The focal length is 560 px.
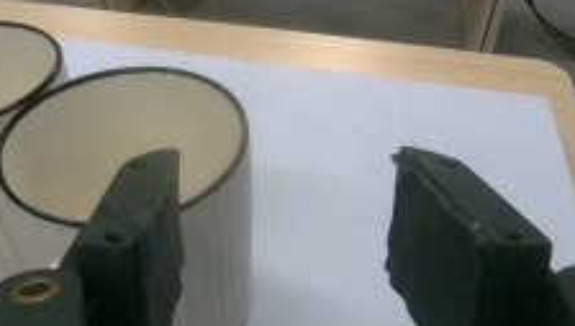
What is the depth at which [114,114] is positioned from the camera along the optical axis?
223 mm

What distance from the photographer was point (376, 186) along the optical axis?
316 millimetres

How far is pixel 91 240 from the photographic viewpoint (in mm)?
73

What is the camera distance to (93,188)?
0.226 meters

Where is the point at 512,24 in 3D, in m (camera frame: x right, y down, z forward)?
(0.765, -0.476, 1.977)

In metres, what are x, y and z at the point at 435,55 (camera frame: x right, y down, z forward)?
(0.121, -0.090, 0.475)

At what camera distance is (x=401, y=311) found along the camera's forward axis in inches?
9.99

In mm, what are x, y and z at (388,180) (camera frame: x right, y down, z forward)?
(56, 10, 320)

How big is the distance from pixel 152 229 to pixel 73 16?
489mm

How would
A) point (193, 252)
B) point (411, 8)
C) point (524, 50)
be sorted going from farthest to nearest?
point (411, 8) > point (524, 50) > point (193, 252)

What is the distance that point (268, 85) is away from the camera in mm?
392

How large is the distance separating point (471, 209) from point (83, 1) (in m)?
2.177

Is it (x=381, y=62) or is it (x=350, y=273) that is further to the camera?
(x=381, y=62)

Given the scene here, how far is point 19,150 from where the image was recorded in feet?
0.630

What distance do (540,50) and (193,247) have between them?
1.895m

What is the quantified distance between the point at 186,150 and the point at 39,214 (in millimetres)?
81

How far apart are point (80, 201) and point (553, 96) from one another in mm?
359

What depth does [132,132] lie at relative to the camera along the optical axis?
0.751 feet

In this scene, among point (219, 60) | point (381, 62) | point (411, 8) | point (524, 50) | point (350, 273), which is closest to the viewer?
point (350, 273)

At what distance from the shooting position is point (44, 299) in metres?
0.064

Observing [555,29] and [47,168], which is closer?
[47,168]

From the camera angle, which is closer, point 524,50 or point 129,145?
point 129,145

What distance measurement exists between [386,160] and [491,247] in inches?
10.39
